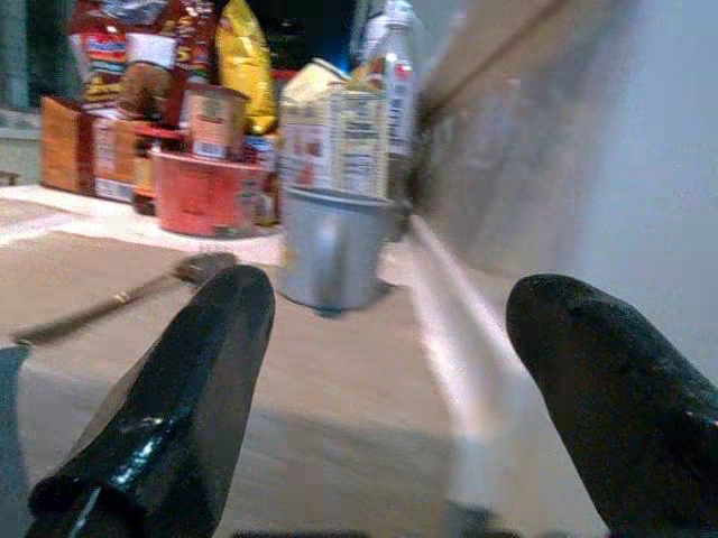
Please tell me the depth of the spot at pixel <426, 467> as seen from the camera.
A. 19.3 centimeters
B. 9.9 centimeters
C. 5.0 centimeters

A

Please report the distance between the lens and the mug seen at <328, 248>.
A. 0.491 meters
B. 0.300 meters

B

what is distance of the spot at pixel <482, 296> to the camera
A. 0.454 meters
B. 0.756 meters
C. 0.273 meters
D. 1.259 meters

C

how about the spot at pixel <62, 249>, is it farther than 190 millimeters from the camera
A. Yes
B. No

A

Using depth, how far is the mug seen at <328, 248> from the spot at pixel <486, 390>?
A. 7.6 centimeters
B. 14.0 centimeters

B

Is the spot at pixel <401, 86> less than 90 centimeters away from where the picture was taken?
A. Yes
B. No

A

